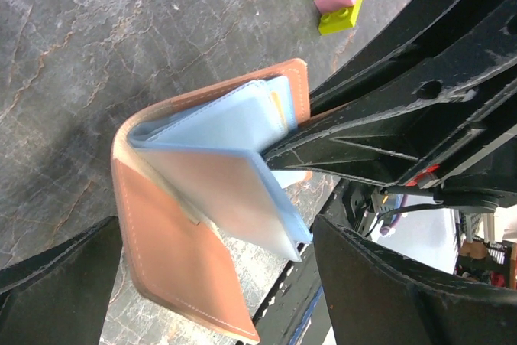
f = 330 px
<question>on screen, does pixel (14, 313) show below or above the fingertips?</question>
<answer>Below</answer>
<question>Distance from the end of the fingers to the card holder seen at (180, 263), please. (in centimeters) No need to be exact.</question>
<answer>Approx. 3 cm</answer>
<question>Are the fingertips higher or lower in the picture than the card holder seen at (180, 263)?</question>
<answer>Higher</answer>
